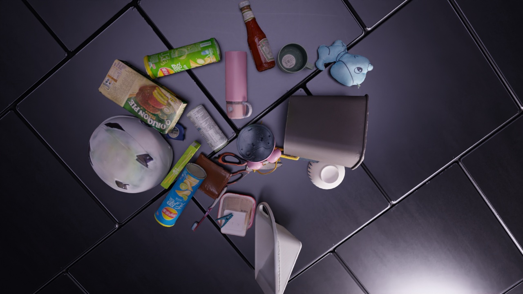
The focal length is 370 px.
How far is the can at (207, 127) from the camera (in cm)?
115.2
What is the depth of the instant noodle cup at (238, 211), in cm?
116.8
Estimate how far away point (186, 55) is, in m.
1.071
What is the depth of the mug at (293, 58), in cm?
109.5
